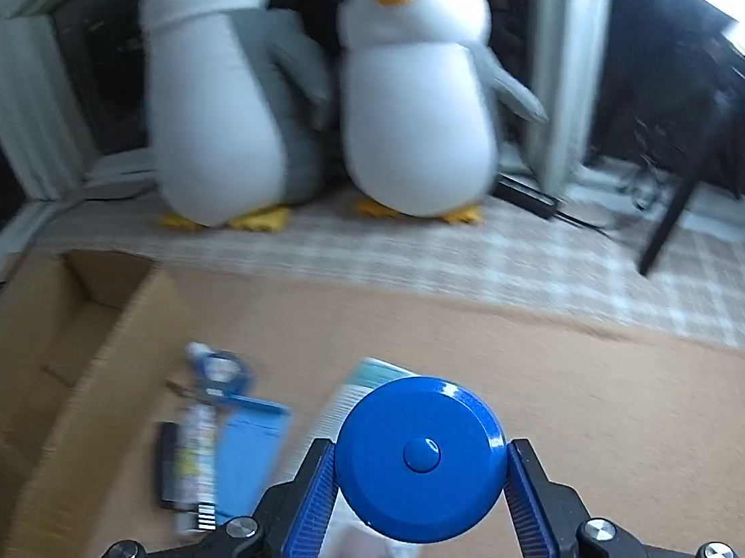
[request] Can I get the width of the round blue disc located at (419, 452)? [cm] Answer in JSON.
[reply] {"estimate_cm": 5}
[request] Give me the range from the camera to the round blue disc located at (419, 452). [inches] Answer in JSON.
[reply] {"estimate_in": 4}
